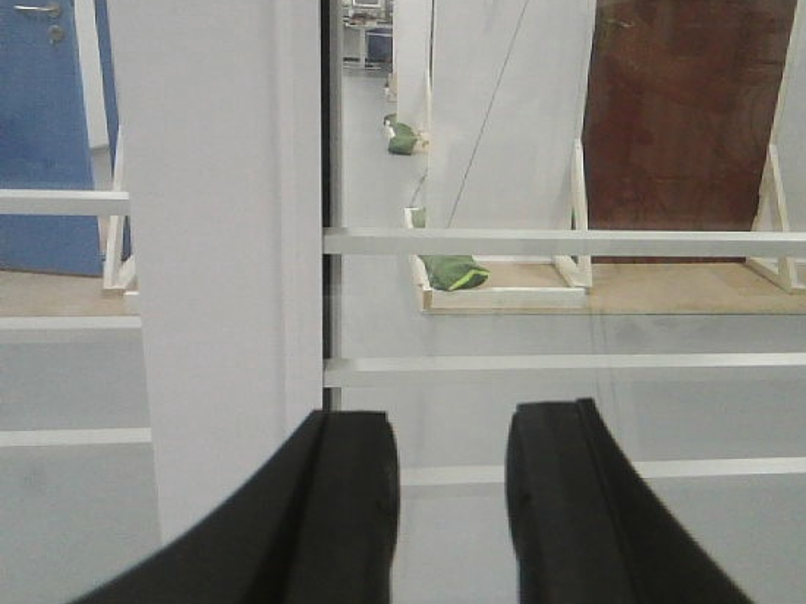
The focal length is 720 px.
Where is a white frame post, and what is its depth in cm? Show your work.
Position in the image: (222, 239)
Opposite edges: (134, 244), (321, 238)
Size in the image = sqrt((321 - 134)^2 + (244 - 238)^2) = 187 px
True size: about 8.3 cm
Depth = focal length * true size / size in the image = 720 * 8.3 / 187 = 32.0 cm
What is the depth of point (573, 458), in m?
0.098
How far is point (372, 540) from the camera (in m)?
0.085
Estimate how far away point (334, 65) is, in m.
0.321
